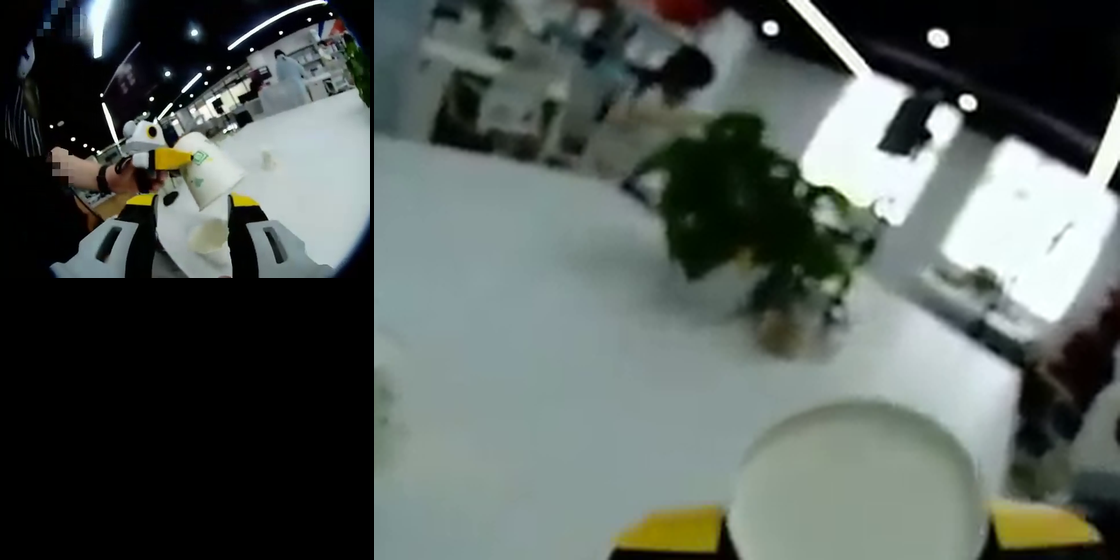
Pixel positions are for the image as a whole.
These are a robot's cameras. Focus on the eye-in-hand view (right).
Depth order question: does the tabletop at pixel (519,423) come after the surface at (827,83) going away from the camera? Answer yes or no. no
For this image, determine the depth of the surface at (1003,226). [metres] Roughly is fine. 4.8 m
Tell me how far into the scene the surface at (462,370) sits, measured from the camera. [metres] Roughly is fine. 0.4 m
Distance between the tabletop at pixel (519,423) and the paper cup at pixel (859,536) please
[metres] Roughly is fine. 0.4 m
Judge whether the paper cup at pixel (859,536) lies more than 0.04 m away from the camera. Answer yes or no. yes
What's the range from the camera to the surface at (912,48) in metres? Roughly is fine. 4.6 m
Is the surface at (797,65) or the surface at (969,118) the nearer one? the surface at (969,118)
